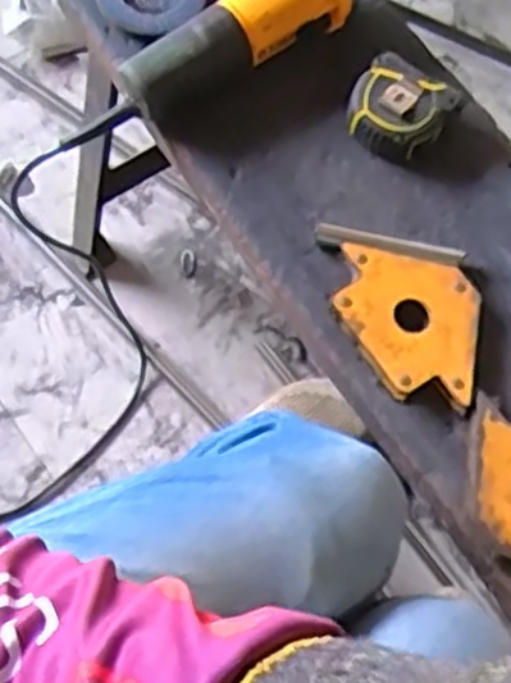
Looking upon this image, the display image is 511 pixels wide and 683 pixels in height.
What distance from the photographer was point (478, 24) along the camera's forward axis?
129.3 centimetres

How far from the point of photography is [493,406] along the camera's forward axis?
671mm

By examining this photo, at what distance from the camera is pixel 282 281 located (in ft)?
2.311

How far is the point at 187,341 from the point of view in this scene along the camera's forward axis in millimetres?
1087

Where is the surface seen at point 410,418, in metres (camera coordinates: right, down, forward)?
(0.114, 0.056, 0.672)

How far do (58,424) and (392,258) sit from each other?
503 mm

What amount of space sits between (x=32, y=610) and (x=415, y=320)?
48.2cm

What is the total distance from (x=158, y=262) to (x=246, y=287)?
11.4cm

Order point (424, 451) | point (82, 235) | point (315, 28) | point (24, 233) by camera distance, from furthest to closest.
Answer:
point (24, 233), point (82, 235), point (315, 28), point (424, 451)

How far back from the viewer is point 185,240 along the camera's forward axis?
1.123 metres

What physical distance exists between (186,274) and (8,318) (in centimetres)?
22.1

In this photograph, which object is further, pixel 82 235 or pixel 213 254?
pixel 213 254

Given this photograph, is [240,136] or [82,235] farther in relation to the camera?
[82,235]

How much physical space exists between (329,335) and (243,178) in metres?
0.148

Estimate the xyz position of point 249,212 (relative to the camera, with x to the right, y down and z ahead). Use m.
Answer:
(-0.005, -0.104, 0.716)

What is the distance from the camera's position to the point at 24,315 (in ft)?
3.498

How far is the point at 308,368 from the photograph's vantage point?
1.077 meters

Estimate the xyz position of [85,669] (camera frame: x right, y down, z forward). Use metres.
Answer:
(-0.040, 0.077, 0.216)

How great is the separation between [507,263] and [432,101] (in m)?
0.143

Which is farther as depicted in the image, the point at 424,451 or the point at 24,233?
the point at 24,233

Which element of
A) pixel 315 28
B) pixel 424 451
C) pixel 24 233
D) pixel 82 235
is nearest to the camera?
pixel 424 451

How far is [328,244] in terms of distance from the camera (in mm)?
701

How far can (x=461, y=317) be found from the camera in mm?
686
